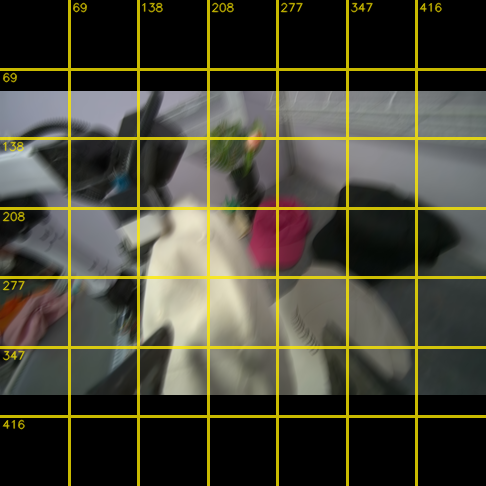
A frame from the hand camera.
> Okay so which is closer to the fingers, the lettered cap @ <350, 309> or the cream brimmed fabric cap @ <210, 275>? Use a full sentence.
Of the lettered cap @ <350, 309> and the cream brimmed fabric cap @ <210, 275>, the one closer to the gripper's fingertips is the cream brimmed fabric cap.
